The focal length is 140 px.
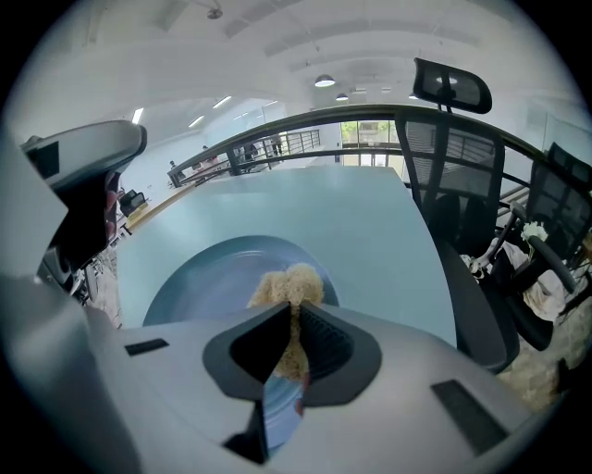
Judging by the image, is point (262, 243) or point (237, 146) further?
point (237, 146)

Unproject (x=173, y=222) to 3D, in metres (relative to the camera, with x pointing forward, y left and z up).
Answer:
(0.459, 0.500, 0.030)

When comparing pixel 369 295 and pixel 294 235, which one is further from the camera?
pixel 294 235

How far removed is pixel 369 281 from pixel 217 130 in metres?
7.440

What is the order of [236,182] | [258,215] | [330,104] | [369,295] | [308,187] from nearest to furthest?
[369,295] < [258,215] < [308,187] < [236,182] < [330,104]

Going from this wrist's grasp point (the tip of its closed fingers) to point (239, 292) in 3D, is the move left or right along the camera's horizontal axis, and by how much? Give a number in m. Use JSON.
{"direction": "left", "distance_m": 0.073}

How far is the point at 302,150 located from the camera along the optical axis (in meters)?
5.319

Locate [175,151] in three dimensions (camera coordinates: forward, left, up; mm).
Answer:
(4268, 5072, 3320)

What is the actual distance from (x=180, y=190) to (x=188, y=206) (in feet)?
3.198

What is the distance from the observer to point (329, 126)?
5.580 metres

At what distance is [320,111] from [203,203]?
0.741 meters

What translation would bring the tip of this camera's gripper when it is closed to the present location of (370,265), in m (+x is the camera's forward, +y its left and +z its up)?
(0.066, -0.109, 0.005)

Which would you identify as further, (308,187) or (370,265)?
(308,187)

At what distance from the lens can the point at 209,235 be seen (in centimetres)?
31.7

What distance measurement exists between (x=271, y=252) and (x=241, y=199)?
32.9 cm

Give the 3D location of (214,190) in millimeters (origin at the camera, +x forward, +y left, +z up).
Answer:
(688, 450, 220)

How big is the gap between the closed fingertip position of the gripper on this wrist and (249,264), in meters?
0.123

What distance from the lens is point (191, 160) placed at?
123.9cm

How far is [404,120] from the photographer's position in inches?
11.68

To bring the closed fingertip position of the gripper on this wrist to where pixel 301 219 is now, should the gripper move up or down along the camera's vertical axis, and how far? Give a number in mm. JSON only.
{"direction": "up", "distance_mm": 75}

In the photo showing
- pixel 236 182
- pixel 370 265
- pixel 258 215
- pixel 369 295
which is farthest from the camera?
pixel 236 182

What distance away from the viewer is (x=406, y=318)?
0.355 feet

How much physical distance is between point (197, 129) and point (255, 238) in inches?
305.47

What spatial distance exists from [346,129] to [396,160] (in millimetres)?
2698

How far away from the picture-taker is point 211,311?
16.0cm

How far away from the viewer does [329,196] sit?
1.167 feet

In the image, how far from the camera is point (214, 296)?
0.178 m
